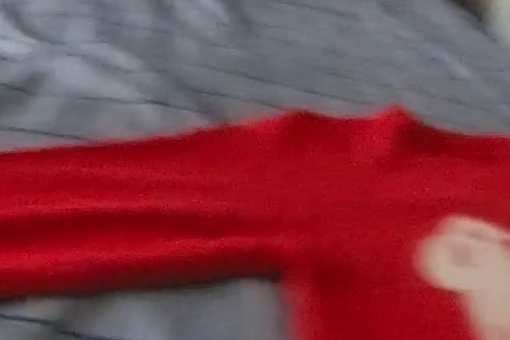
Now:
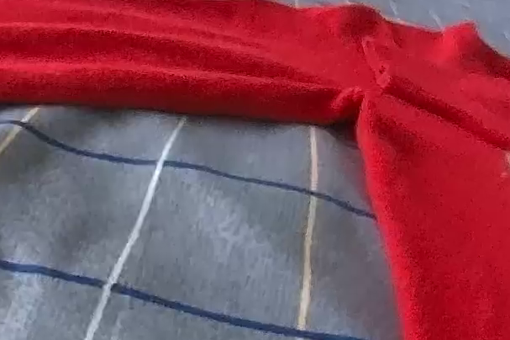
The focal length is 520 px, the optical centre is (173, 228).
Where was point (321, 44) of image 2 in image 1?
[264, 169]
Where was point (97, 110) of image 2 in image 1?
[84, 297]
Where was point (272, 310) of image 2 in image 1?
out of view
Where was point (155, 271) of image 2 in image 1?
out of view
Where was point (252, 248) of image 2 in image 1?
out of view
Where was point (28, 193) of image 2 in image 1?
out of view
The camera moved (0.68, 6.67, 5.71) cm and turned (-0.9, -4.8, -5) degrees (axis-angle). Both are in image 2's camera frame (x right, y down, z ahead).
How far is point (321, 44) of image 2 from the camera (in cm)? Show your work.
In image 1: (264, 169)
Lens distortion: too large to triangulate
Estimated depth: about 27.4 cm
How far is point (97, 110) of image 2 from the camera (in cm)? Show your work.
In image 1: (84, 297)
Lens distortion: small
Without the rotation = (84, 297) rotated by (0.9, 4.8, 5) degrees = (123, 282)
Disparity in y = 282 - 110 = 172 px
Pixels from centre = 282 - 228 = 54 px
Depth = (focal length * move down - pixels from centre * move ahead) / disparity = (520 * 6.67 - 54 * 5.71) / 172 = (3468.4 - 308.34) / 172 = 3160.06 / 172 = 18.4 cm
